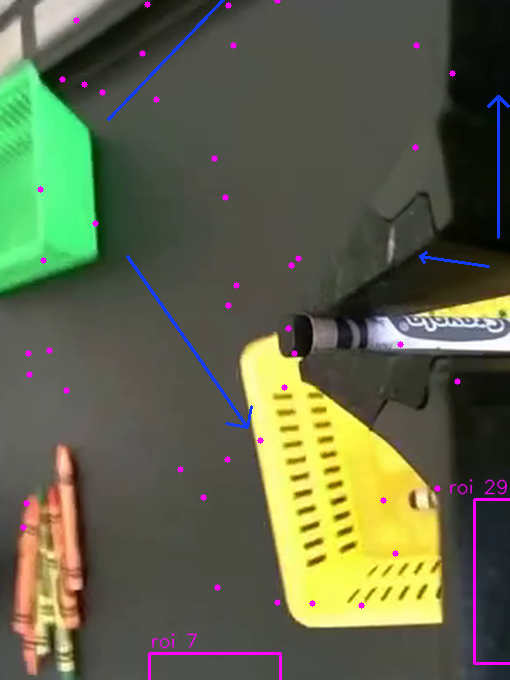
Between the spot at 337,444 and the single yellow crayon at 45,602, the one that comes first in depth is the spot at 337,444.
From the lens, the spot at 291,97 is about 0.30 metres away.
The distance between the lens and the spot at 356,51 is 0.28 metres.
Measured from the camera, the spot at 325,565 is 0.22 metres away.
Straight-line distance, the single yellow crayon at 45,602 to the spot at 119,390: 0.15 metres.
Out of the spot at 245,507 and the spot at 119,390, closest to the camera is the spot at 245,507.
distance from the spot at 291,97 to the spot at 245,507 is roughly 0.22 metres
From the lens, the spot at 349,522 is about 0.25 metres away.
